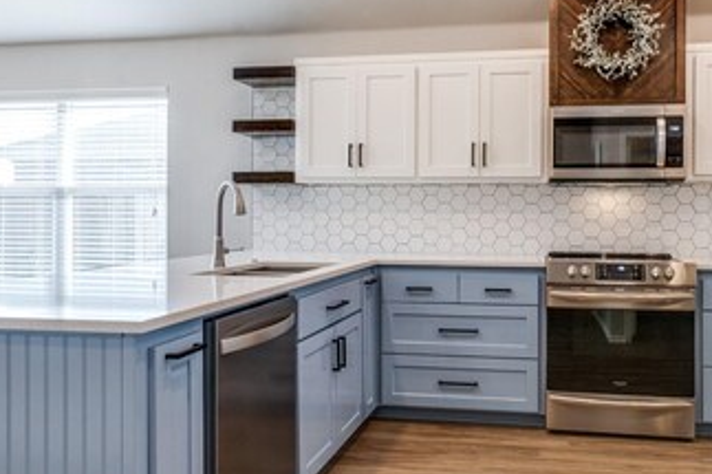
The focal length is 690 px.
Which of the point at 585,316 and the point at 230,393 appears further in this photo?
the point at 585,316

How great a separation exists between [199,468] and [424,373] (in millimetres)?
2113

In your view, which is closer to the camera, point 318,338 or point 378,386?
point 318,338

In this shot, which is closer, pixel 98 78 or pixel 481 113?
pixel 481 113

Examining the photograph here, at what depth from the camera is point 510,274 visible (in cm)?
375

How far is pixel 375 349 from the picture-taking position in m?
3.91

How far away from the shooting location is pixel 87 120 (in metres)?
5.25

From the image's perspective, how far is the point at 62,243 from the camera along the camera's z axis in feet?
17.5

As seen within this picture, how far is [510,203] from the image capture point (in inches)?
172

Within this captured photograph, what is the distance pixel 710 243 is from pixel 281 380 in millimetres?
2882

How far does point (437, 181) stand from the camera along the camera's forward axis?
4.19 metres

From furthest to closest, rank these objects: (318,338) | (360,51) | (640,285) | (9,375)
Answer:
(360,51), (640,285), (318,338), (9,375)

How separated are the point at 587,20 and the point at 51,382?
3227mm

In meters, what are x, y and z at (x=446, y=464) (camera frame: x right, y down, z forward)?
(0.44, 1.07, 3.24)

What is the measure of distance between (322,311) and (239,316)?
2.88ft

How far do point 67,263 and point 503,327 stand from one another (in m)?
3.30

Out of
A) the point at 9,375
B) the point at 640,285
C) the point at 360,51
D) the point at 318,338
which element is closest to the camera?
the point at 9,375

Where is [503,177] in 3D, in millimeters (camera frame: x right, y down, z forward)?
(888, -354, 4014)

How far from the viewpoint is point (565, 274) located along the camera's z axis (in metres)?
3.58

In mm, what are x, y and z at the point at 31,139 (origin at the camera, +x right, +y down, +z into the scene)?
(-2314, -709, 5379)

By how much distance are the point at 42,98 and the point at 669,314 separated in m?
4.53

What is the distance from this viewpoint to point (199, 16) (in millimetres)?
4720

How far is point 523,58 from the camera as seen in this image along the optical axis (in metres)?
3.95
